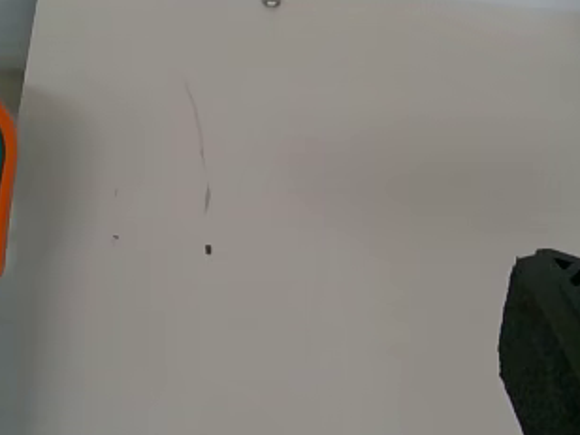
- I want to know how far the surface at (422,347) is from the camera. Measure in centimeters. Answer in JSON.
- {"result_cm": 46.5}
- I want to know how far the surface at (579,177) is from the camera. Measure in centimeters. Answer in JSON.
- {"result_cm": 53.9}
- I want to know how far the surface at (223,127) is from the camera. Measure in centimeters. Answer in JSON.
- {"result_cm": 50.8}
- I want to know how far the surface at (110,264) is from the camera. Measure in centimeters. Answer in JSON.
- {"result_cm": 45.5}
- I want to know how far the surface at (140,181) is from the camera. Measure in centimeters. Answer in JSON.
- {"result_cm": 48.1}
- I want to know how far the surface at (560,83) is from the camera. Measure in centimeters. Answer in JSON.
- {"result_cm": 57.3}
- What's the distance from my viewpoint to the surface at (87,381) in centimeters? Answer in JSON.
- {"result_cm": 42.4}
